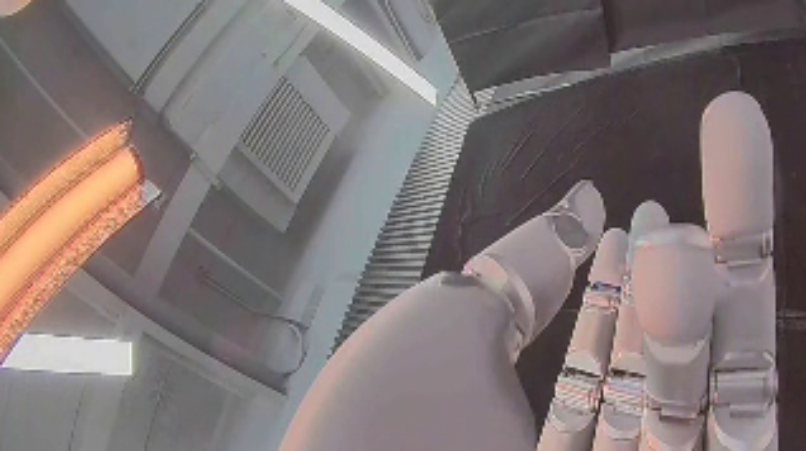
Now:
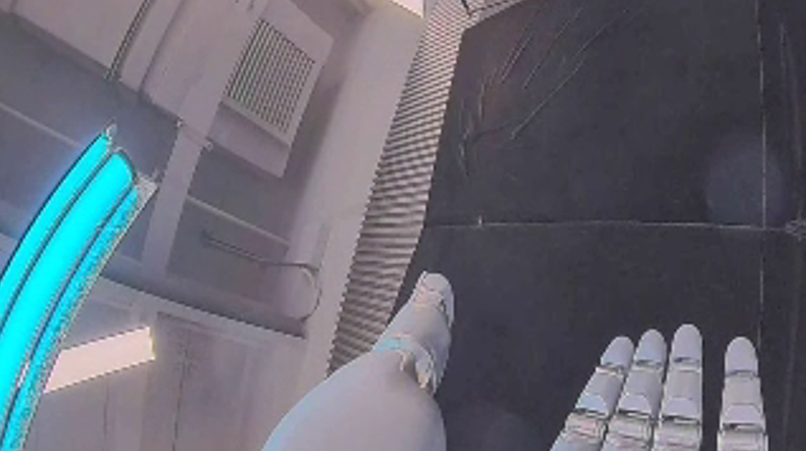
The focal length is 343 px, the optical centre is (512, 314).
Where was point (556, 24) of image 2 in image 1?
[556, 123]
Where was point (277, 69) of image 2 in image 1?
[293, 129]
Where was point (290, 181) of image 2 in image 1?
[291, 239]
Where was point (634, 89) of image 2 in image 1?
[625, 187]
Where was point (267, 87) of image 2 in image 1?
[281, 143]
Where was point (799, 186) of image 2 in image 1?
[782, 277]
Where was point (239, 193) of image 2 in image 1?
[240, 239]
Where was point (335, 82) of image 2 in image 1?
[346, 154]
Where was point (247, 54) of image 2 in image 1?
[267, 107]
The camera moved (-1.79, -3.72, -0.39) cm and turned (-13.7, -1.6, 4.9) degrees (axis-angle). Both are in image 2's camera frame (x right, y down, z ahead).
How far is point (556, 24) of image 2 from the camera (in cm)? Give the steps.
Same point in image 1: (556, 123)
Lens distortion: too large to triangulate
Depth by eye ≈ 93.5 cm
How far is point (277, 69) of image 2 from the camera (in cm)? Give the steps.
Same point in image 1: (293, 129)
Lens distortion: too large to triangulate
Depth by eye ≈ 137.5 cm
